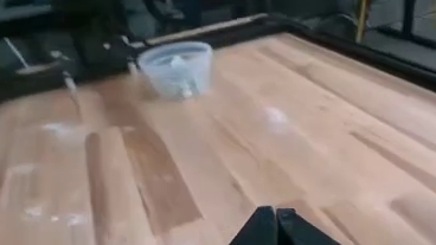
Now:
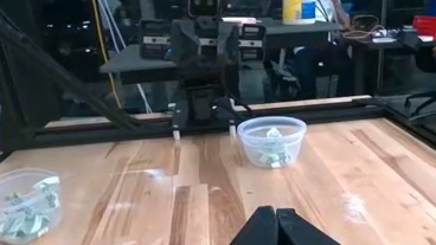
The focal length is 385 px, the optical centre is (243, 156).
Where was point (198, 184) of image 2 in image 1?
[108, 128]
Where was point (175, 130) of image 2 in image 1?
[68, 78]
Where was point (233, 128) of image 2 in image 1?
[133, 65]
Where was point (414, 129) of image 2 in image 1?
[315, 38]
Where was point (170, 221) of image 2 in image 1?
[85, 172]
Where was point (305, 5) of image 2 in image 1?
out of view
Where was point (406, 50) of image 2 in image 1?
out of view
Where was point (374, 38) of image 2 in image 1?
out of view
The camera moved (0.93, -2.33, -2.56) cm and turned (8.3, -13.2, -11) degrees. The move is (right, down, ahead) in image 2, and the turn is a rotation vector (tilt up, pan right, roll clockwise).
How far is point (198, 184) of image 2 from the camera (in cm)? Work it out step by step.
Match in image 1: (108, 128)
Lens distortion: small
Without the rotation = (108, 128) rotated by (-8.3, 13.2, 11) degrees = (204, 168)
Parallax in y = 168 - 184 = -16 px
Pixels from centre = 168 - 156 = 12 px
Depth = (focal length × move down - pixels from centre × move ahead) / parallax = (385 × (-2.33) - 12 × (-2.56)) / (-16) = (-897.05 - (-30.72)) / (-16) = -866.33 / (-16) = 54.1 cm
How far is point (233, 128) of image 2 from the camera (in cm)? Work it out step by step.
Match in image 1: (133, 65)
Lens distortion: small
Without the rotation = (133, 65) rotated by (-8.3, 13.2, 11) degrees = (239, 114)
Parallax in y = 114 - 128 = -14 px
Pixels from centre = 114 - 156 = -42 px
Depth = (focal length × move down - pixels from centre × move ahead) / parallax = (385 × (-2.33) - (-42) × (-2.56)) / (-14) = (-897.05 - 107.52) / (-14) = -1004.57 / (-14) = 71.8 cm
